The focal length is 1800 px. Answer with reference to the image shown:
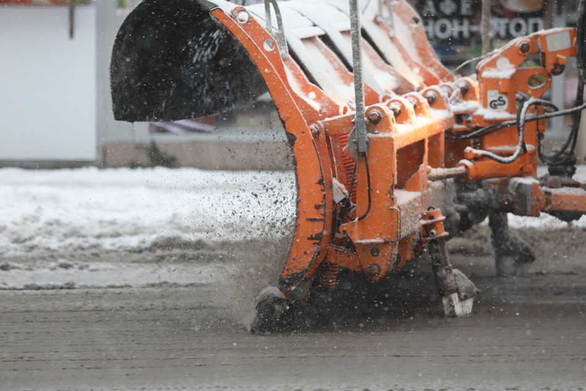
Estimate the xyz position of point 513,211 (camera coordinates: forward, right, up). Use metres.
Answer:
(10.81, 1.33, -0.09)

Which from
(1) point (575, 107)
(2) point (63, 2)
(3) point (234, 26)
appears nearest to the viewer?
(3) point (234, 26)

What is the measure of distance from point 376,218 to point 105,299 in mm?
2396

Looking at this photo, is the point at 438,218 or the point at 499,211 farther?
the point at 499,211

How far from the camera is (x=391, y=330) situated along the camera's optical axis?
903 centimetres

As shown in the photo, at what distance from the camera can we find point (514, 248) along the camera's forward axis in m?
11.9

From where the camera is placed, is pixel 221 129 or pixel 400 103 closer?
pixel 400 103

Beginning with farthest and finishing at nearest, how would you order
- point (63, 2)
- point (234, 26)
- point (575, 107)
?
1. point (63, 2)
2. point (575, 107)
3. point (234, 26)

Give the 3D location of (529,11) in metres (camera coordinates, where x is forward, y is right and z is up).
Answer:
(25.69, 3.38, 2.63)

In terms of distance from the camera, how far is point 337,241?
29.7 feet

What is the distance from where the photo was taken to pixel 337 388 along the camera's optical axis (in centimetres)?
729

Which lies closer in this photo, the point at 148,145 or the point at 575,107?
the point at 575,107

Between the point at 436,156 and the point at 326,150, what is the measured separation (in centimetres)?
171

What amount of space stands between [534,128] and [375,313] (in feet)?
6.18

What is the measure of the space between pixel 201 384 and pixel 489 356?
4.78 feet

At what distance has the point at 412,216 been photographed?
8.97 metres

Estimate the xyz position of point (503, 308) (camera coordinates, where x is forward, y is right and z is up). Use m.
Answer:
(9.97, 1.17, -0.63)

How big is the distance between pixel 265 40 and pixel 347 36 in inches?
101

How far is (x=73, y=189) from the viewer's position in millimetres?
20184

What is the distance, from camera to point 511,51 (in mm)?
11077

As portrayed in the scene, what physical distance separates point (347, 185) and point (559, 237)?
527 centimetres

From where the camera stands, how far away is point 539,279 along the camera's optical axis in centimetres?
1152

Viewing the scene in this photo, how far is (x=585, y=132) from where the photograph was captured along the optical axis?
52.3 feet
